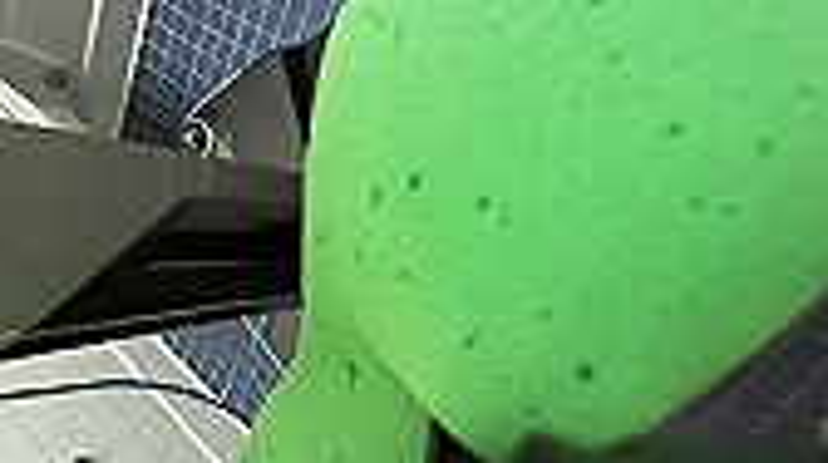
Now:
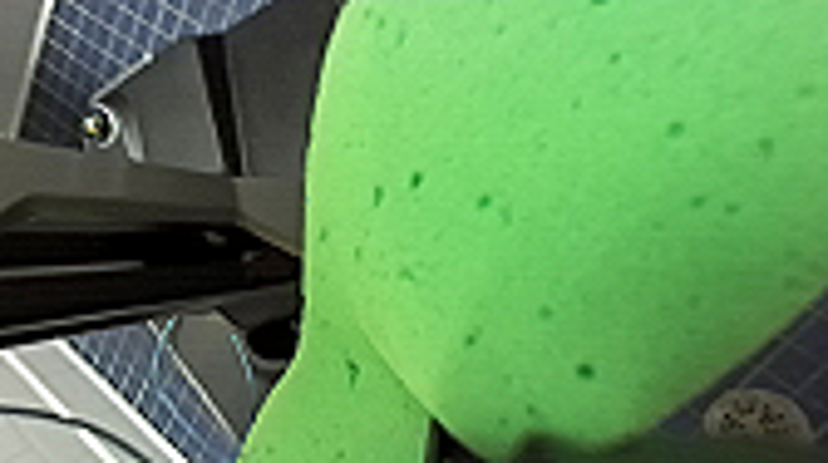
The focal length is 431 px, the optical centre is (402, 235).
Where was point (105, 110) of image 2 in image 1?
[200, 123]
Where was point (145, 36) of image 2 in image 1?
[225, 51]
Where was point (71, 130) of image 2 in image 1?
[165, 141]
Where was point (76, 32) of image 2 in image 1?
[164, 51]
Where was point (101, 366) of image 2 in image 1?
[193, 358]
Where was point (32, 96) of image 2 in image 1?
[129, 114]
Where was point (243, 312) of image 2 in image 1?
hidden
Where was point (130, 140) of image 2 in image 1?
[222, 149]
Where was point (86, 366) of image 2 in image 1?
[181, 358]
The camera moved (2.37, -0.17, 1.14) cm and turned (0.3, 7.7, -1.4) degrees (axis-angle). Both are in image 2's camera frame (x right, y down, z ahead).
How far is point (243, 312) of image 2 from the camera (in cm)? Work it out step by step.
Match in image 1: hidden, so can't triangulate
Depth by eye ~ 40.0 cm
